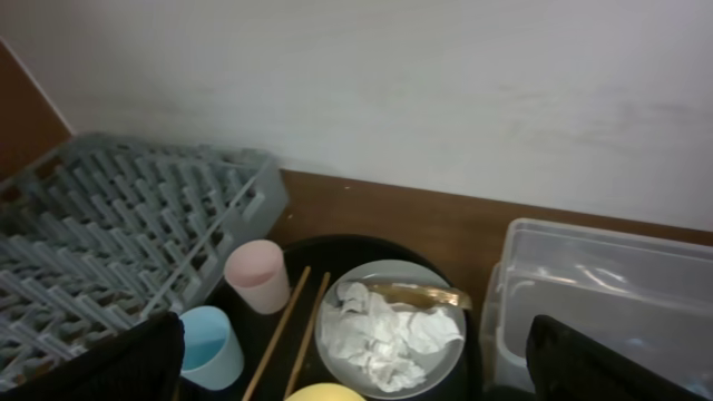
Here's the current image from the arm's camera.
which direction does the light blue cup at (212, 368) need to go to line up with the gripper, right or left as seen in the picture? Answer: right
Would the gripper fingertips be able to reach the pink cup at (256, 273) by moving at most 7 inches in a straight line? Yes or no? Answer: no
robot gripper, reach the light blue cup at (212, 368): which vertical image direction? Answer: down
